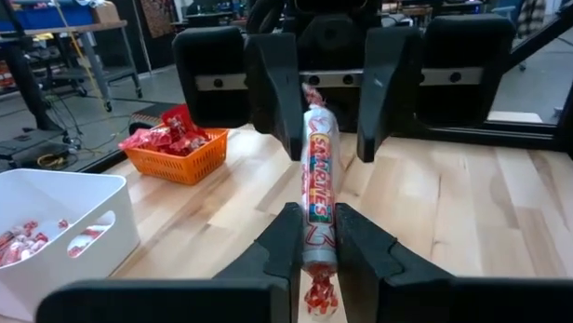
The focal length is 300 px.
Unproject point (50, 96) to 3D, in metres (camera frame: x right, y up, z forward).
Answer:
(-3.101, 0.856, 3.941)

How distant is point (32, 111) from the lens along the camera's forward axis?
310.3 cm

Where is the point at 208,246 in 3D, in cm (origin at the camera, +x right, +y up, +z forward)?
(-9.0, -9.8, 34.9)

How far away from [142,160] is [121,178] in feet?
0.506

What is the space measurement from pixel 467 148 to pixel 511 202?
0.512ft

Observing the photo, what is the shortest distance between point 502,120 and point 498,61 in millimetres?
477

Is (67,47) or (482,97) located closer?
(482,97)

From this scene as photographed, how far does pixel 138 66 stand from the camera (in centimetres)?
514.1

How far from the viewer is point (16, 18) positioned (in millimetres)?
2414

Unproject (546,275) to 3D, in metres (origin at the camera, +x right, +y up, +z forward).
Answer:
(0.243, -0.106, 0.277)

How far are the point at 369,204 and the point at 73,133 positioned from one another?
3.703m

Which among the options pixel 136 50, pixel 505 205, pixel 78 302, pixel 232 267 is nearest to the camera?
pixel 78 302

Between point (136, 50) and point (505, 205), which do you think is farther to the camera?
point (136, 50)

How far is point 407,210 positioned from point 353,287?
32.9cm

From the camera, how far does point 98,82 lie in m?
3.935

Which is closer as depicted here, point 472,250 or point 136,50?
point 472,250

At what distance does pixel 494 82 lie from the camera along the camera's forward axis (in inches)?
6.39

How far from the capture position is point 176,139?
0.494 metres

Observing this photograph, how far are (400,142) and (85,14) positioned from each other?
14.120 feet

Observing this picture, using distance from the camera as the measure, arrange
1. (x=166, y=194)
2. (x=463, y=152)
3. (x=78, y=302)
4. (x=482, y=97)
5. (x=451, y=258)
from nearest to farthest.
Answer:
(x=78, y=302)
(x=482, y=97)
(x=451, y=258)
(x=166, y=194)
(x=463, y=152)

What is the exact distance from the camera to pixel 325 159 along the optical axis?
0.368ft

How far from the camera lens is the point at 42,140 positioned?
2992 millimetres

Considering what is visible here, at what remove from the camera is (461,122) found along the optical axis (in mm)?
180
